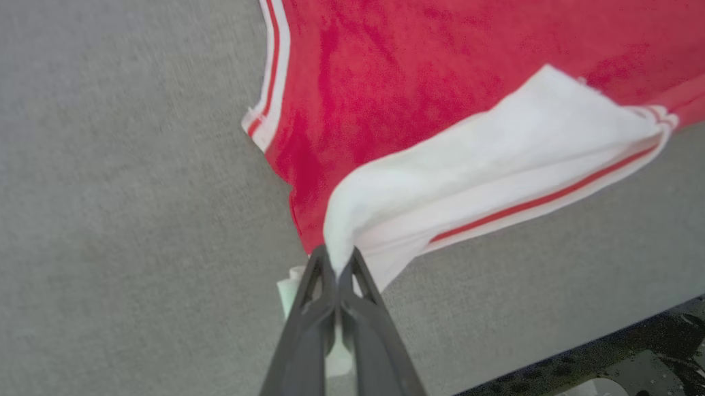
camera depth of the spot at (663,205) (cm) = 21.1
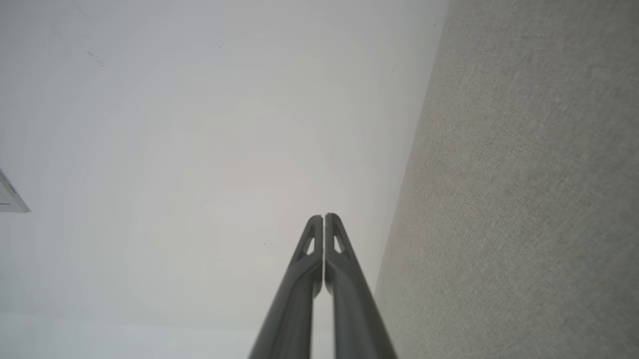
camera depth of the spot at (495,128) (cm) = 19.7
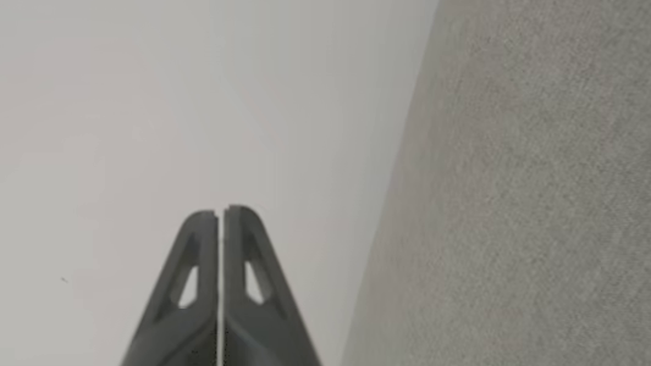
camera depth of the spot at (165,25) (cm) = 57.2
